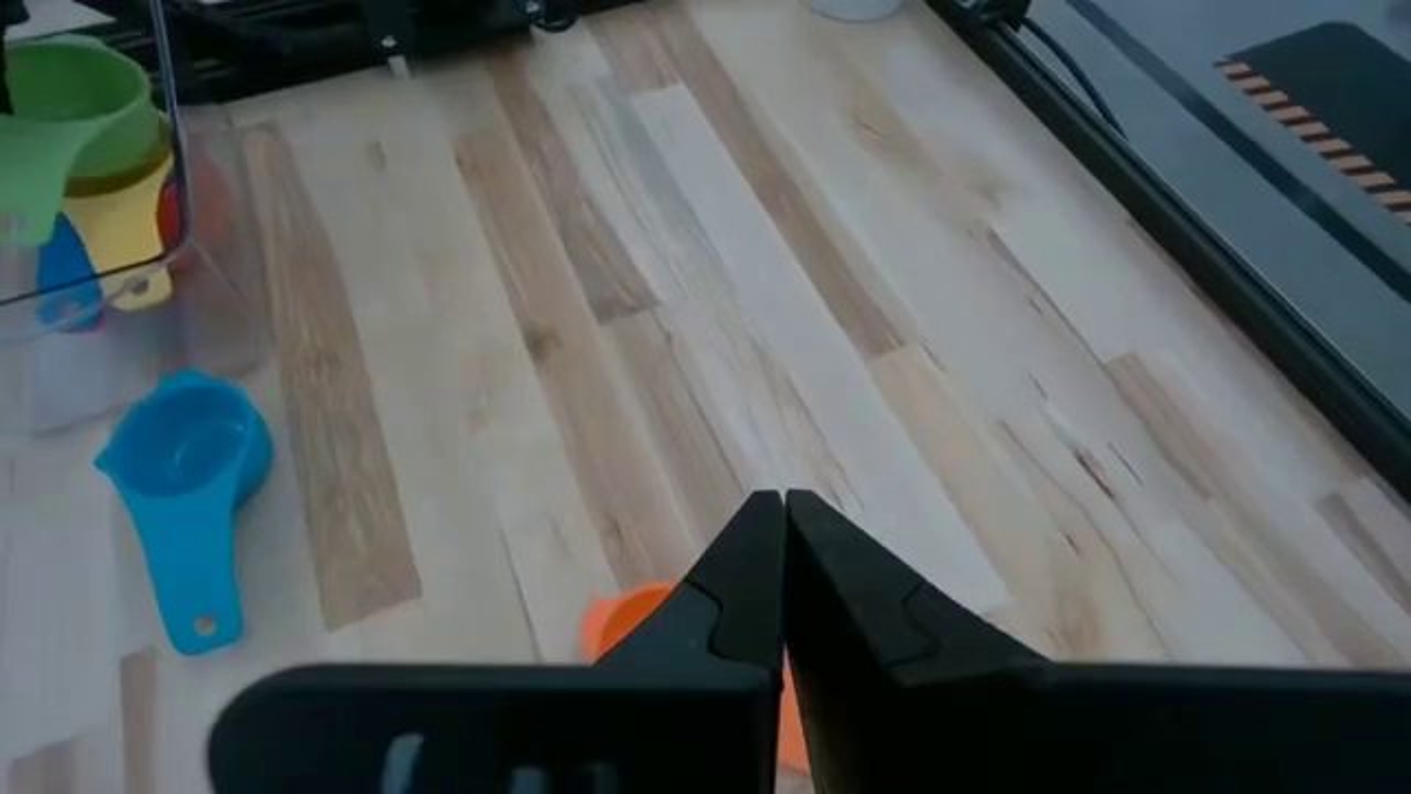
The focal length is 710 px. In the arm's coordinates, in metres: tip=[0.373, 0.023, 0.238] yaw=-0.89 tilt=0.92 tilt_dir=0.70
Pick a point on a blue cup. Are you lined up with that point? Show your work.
Blue cup: at (184, 462)
Going straight down, the gripper lands at: (752, 735)
Error right in the picture ~ -0.294 m
Error up in the picture ~ 0.125 m
Picture right, in the arm's axes = (cos(yaw), sin(yaw)) = (cos(-0.89), sin(-0.89)) = (0.629, -0.777)
Picture up, in the arm's axes = (-sin(yaw), cos(yaw)) = (0.777, 0.629)
Move = error right * picture right + error up * picture up = -0.294 * (0.629, -0.777) + 0.125 * (0.777, 0.629) = (-0.088, 0.307) m
Goal = tip + move = (0.373, 0.023) + (-0.088, 0.307) = (0.285, 0.330) m
Length of the move = sqrt((-0.088)**2 + 0.307**2) = 0.319 m
Lined up (within 0.02 m)? 0.319 >= 0.02, so no
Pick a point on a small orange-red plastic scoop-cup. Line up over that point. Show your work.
Small orange-red plastic scoop-cup: at (614, 616)
Going straight down, the gripper lands at: (752, 735)
Error right in the picture ~ -0.061 m
Error up in the picture ~ 0.043 m
Picture right, in the arm's axes = (cos(yaw), sin(yaw)) = (cos(-0.89), sin(-0.89)) = (0.629, -0.777)
Picture up, in the arm's axes = (-sin(yaw), cos(yaw)) = (0.777, 0.629)
Move = error right * picture right + error up * picture up = -0.061 * (0.629, -0.777) + 0.043 * (0.777, 0.629) = (-0.005, 0.074) m
Goal = tip + move = (0.373, 0.023) + (-0.005, 0.074) = (0.368, 0.097) m
Length of the move = sqrt((-0.005)**2 + 0.074**2) = 0.074 m
Lined up before the move (within 0.02 m)? 0.074 >= 0.02, so no
